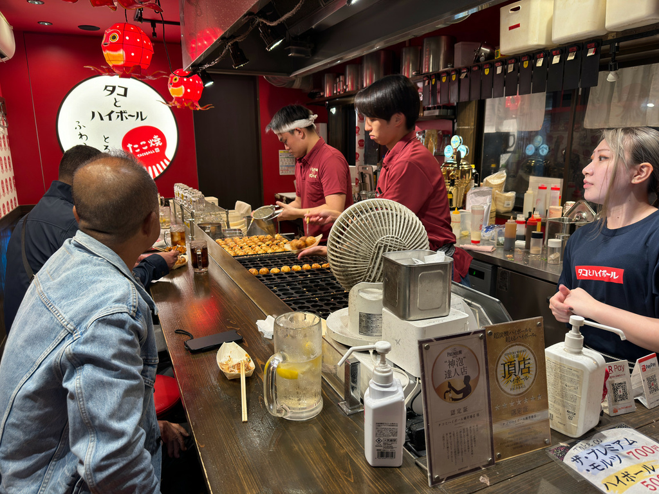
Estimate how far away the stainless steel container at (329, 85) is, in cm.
602.3
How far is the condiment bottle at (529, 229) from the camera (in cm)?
314.8
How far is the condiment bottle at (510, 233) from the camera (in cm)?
319.9
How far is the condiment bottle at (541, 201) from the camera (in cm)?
368.9
